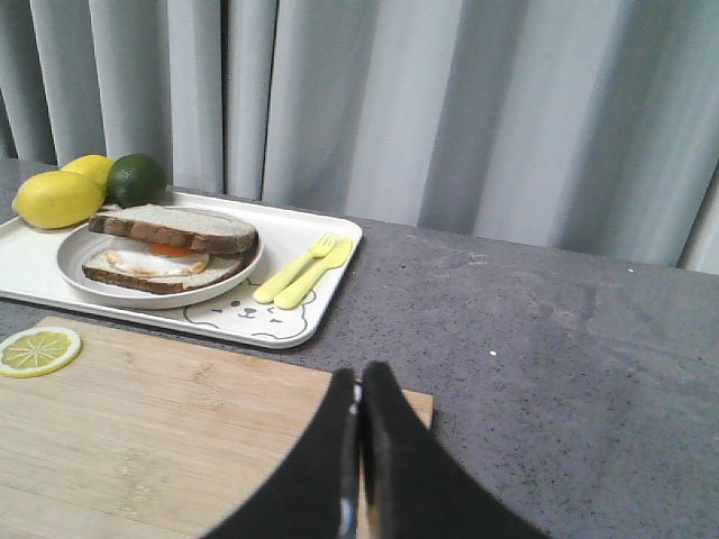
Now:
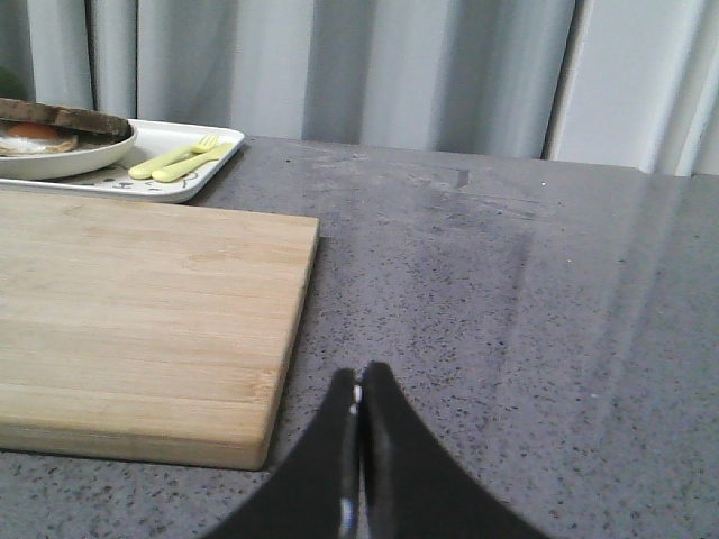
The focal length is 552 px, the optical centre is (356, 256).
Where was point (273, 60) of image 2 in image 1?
[396, 145]
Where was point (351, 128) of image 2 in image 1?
[469, 211]
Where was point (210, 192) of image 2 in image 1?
[326, 324]
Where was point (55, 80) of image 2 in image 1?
[191, 156]
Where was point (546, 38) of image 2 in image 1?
[702, 143]
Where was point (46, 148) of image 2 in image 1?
[182, 271]
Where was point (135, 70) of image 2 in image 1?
[263, 151]
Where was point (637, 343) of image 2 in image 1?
out of view
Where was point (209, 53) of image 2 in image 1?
[334, 133]
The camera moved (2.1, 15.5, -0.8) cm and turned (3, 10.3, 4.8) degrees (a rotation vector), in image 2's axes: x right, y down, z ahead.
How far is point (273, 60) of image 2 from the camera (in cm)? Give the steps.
Same point in image 1: (396, 145)
Lens distortion: small
Without the rotation = (396, 145) rotated by (-3, -10.3, -4.8) degrees = (288, 176)
Disparity in y = 176 - 60 = 116 px
Pixels from centre = 176 - 256 = -80 px
Depth = (focal length * move down - pixels from centre * move ahead) / disparity = (552 * 15.5 - (-80) * (-0.8)) / 116 = (8556 - 64) / 116 = 8492 / 116 = 73.2 cm
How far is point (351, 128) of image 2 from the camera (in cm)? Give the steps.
Same point in image 1: (469, 211)
Lens distortion: small
Without the rotation = (469, 211) rotated by (-3, -10.3, -4.8) degrees = (365, 236)
Disparity in y = 236 - 128 = 108 px
Pixels from centre = 236 - 256 = -20 px
Depth = (focal length * move down - pixels from centre * move ahead) / disparity = (552 * 15.5 - (-20) * (-0.8)) / 108 = (8556 - 16) / 108 = 8540 / 108 = 79.1 cm
